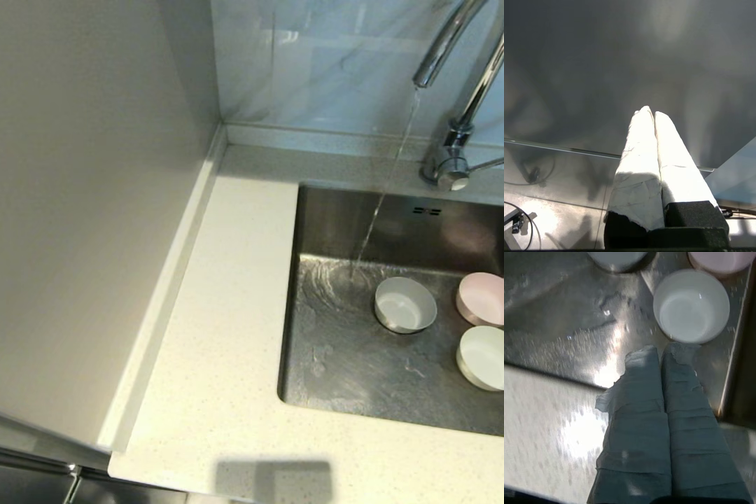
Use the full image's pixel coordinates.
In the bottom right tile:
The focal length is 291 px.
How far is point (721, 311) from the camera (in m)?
0.49
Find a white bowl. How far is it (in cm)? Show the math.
Location: (691, 305)
Opposite edges: (652, 304), (729, 308)
Apparent size = √((729 − 652)² + (308 − 304)²) = 77 px
Physical size ≈ 12.6 cm
Distance from the camera = focal length × physical size ÷ apparent size = 291 × 12.6 ÷ 77 = 47.6 cm
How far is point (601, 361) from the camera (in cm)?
49.1
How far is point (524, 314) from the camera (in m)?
0.52
